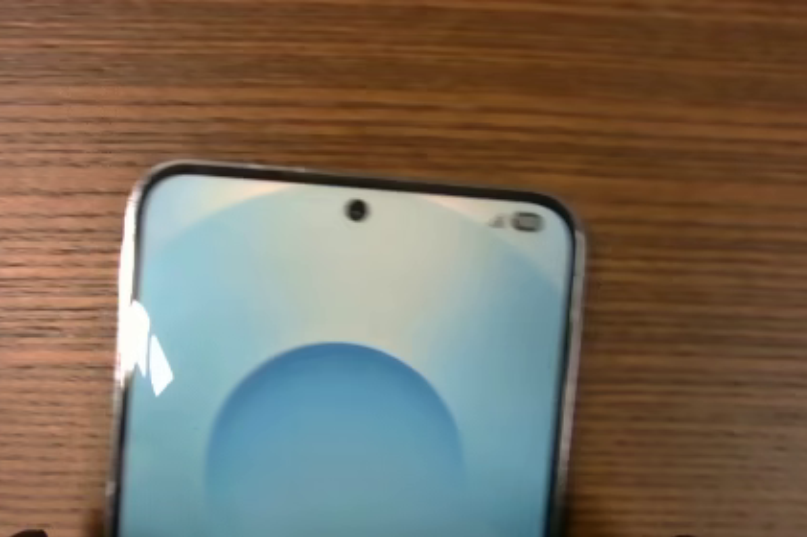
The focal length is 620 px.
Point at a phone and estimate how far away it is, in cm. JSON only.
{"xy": [351, 305], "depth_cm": 10.3}
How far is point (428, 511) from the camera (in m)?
0.105
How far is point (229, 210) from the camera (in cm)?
10.3
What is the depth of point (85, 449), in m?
0.106
